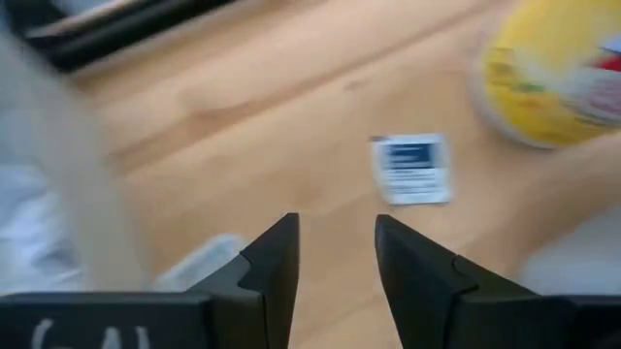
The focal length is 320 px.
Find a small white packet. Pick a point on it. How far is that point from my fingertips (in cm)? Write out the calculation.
Where the fingertips would meet: at (341, 231), depth ~ 11.0 cm
Small white packet: at (410, 155), depth ~ 22.7 cm
Ahead = object depth - fingertip depth = 22.7 - 11.0 = 11.7 cm
Right of the fingertips ~ 6.1 cm
Down from the fingertips ~ -3.4 cm
Distance = sqrt(ahead**2 + right**2 + down**2) = sqrt(11.7**2 + 6.1**2 + (-3.4)**2) = 13.6 cm
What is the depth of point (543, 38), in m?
0.169
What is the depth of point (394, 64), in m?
0.239
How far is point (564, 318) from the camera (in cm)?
3.8
